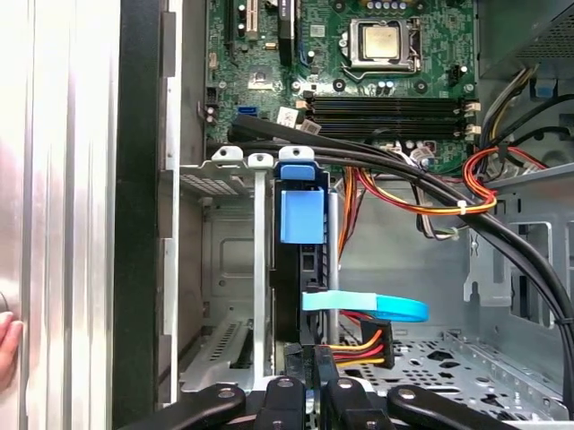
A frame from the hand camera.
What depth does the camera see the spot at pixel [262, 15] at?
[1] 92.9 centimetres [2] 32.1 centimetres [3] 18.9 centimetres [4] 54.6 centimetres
2
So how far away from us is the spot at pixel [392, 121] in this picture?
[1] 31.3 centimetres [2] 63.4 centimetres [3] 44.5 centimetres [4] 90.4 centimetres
1
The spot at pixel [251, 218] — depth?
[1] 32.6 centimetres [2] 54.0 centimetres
1
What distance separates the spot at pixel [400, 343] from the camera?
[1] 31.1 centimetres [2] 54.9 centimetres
1
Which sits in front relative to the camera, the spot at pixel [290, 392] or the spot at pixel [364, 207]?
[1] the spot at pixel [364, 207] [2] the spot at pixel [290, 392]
2
